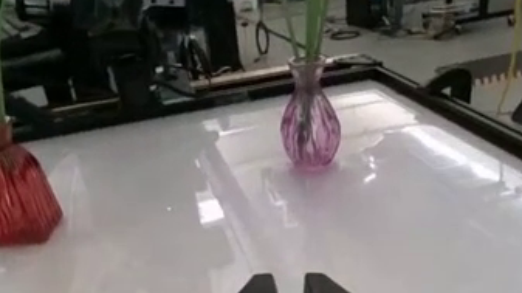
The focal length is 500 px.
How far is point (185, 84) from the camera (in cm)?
75.6
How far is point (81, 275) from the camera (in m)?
0.40
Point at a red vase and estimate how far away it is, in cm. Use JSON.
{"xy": [24, 214], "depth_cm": 45.1}
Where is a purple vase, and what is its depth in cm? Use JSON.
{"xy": [309, 124], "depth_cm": 50.1}
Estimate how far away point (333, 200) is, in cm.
46.3
